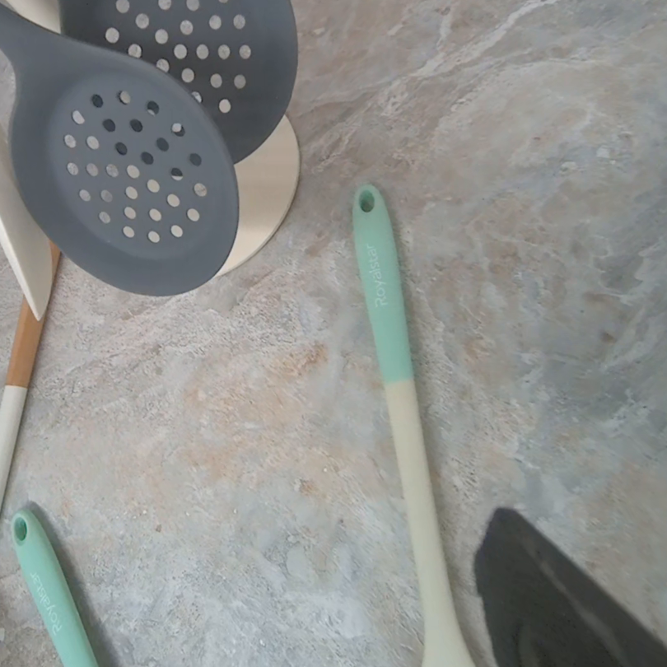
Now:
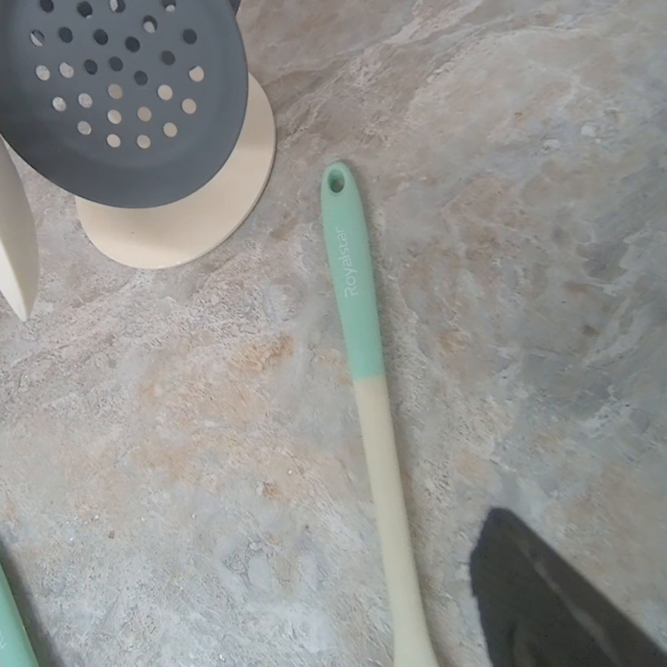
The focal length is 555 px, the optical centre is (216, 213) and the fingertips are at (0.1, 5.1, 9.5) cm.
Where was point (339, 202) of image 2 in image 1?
[369, 222]
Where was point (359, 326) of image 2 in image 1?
[389, 335]
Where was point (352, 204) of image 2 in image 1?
[381, 223]
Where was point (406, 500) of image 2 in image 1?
[435, 496]
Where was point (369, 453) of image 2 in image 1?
[399, 452]
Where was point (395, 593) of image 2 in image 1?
[425, 582]
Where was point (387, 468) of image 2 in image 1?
[417, 467]
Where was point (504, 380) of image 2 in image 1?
[527, 383]
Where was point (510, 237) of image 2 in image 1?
[531, 252]
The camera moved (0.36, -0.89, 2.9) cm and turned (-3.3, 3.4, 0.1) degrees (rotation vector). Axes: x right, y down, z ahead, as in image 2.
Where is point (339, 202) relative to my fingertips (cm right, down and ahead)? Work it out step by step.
Same point in image 1: (369, 222)
Lens distortion: small, but non-square pixels can throw off triangulation
Depth by eye ≈ 29.3 cm
Right of the camera = (x - centre x) × depth / focal length = (339 - 216) × 29.3 / 555 = 6.5 cm
Down from the camera = (y - centre y) × depth / focal length = (202 - 213) × 29.3 / 555 = -0.6 cm
Offset = (right, down, depth) - fingertips = (6.5, -0.6, 29.3) - (0.1, 5.1, 9.5) = (6.4, -5.7, 19.8) cm
Between the fingers? no
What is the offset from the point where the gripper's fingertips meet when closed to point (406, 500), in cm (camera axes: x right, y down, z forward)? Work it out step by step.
Same point in image 1: (435, 496)
Lens distortion: small
Without the rotation = (435, 496) rotated by (3.3, -3.4, -0.1) degrees = (393, 451)
Parallax in y = 451 - 500 = -49 px
Pixels from centre = 451 - 213 = 238 px
Depth = (focal length × move down - pixels from centre × move ahead) / parallax = (555 × (-0.89) - 238 × 2.9) / (-49) = (-493.95 - 690.2) / (-49) = -1184.15 / (-49) = 24.2 cm
Right of the camera ≈ 8.3 cm
Down from the camera ≈ 11.6 cm
Offset = (right, down, depth) - fingertips = (8.3, 11.6, 24.2) - (0.1, 5.1, 9.5) = (8.2, 6.5, 14.7) cm
Between the fingers? no
